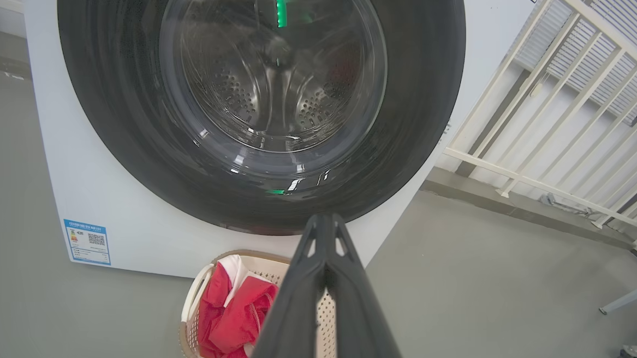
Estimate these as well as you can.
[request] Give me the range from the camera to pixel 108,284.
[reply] 18.7 inches from the camera.
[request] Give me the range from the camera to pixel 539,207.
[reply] 61.7 inches from the camera.
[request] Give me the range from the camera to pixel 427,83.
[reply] 14.0 inches from the camera.
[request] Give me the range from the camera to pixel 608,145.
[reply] 55.6 inches from the camera.
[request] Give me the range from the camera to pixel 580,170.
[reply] 58.6 inches from the camera.
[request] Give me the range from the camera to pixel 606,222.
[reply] 65.2 inches from the camera.
